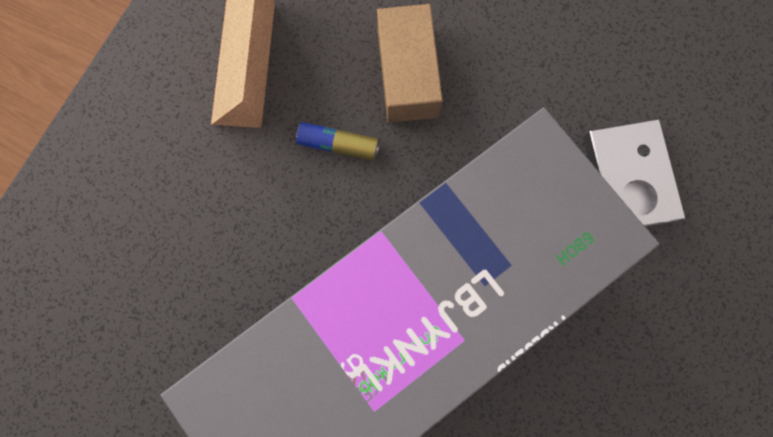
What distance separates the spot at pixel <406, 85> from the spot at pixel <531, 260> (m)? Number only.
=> 0.133
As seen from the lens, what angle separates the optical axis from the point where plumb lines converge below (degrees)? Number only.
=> 9
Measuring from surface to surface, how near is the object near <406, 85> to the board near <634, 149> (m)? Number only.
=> 0.094
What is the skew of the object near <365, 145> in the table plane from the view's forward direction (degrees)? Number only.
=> 76
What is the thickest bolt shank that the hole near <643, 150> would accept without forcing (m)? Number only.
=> 0.008
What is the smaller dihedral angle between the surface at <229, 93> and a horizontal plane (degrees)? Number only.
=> 55
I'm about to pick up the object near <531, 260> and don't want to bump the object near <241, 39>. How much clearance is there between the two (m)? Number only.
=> 0.109
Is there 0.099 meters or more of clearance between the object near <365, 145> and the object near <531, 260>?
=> No.
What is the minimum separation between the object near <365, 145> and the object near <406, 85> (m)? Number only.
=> 0.014
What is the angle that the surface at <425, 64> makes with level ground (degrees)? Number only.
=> 0
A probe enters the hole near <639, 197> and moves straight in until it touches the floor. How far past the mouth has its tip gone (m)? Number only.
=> 0.008
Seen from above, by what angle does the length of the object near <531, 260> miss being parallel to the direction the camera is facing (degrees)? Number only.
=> 54
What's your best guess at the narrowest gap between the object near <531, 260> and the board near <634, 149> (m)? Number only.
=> 0.014
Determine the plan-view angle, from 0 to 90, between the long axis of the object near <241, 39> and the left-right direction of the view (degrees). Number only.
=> 86
